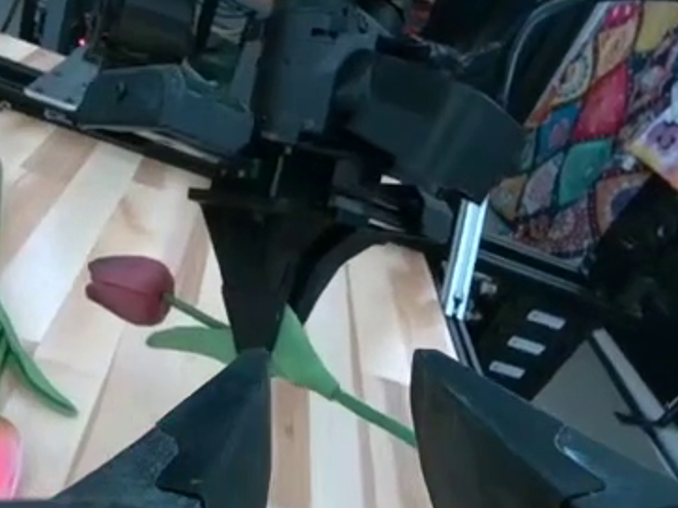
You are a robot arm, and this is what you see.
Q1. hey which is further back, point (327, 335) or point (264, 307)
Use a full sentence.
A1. Of point (327, 335) and point (264, 307), the one with the larger depth is point (327, 335).

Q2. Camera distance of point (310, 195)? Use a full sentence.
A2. Point (310, 195) lies at roughly 231mm from the camera.

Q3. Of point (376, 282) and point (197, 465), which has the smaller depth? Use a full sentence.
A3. Of point (376, 282) and point (197, 465), the one in front from the camera's view is point (197, 465).

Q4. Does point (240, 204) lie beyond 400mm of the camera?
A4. No.

